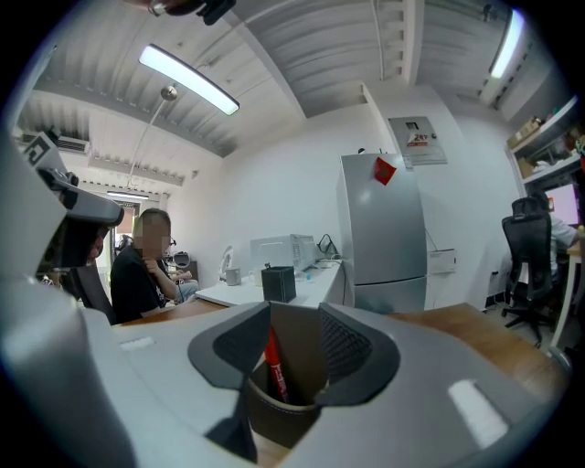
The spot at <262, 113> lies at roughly 168.7 cm from the camera.
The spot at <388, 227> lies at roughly 74.6 cm from the camera.
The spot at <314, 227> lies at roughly 159.5 cm from the camera.
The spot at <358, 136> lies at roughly 142.2 cm from the camera.
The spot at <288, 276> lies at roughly 47.1 cm from the camera.
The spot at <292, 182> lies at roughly 174.0 cm from the camera.
